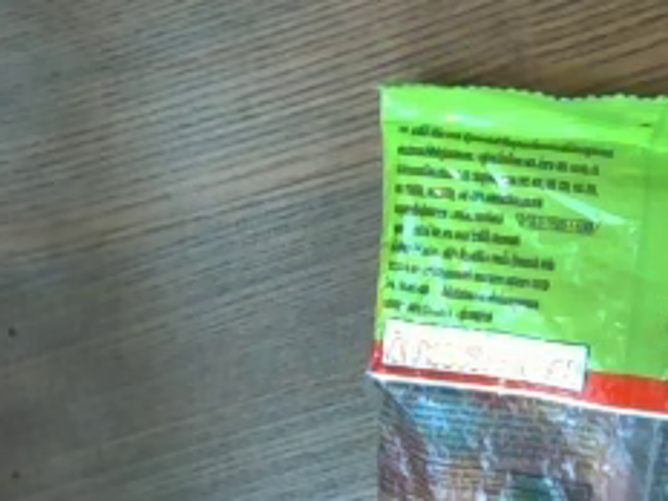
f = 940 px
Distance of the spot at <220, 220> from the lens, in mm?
roughly 267 millimeters
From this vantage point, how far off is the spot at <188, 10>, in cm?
roughly 25.6 centimeters
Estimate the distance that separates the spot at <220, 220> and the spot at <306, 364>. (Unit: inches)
roughly 1.9 inches
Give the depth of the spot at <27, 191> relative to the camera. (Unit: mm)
roughly 276 millimeters
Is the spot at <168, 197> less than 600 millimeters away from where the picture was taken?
yes
